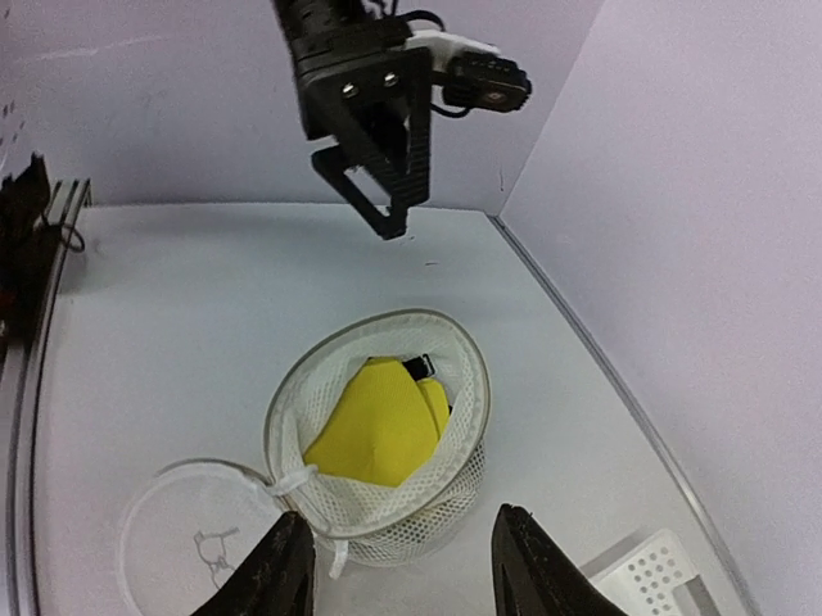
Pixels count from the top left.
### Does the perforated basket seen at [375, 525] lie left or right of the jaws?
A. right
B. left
B

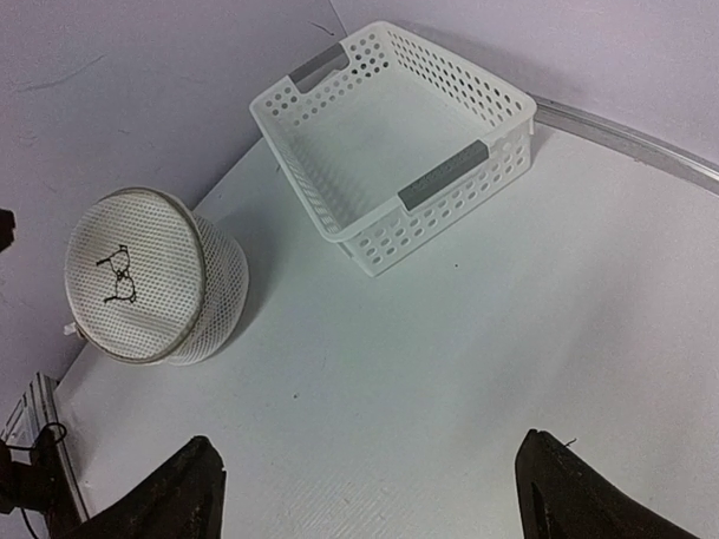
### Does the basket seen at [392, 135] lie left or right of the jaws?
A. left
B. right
B

